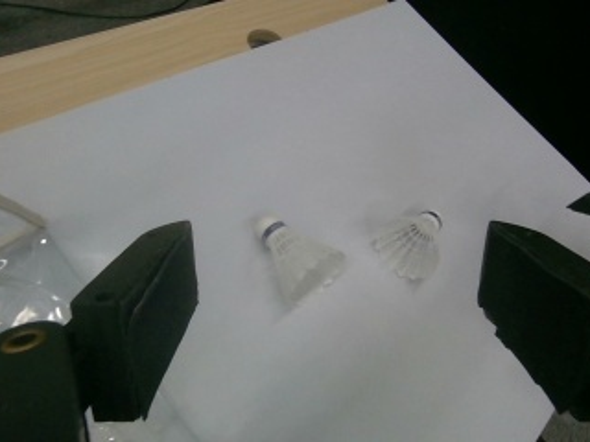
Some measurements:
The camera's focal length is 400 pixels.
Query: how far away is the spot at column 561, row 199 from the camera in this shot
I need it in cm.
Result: 50.9 cm
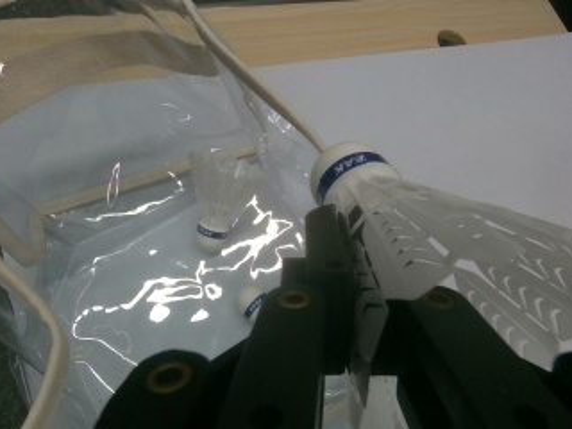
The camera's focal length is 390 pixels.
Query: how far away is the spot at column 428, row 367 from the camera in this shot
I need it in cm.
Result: 6.0 cm
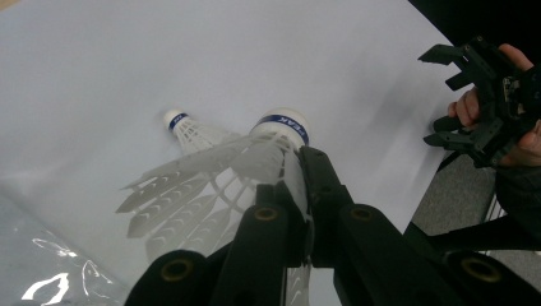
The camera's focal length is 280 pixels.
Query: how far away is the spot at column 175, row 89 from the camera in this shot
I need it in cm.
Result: 31.1 cm
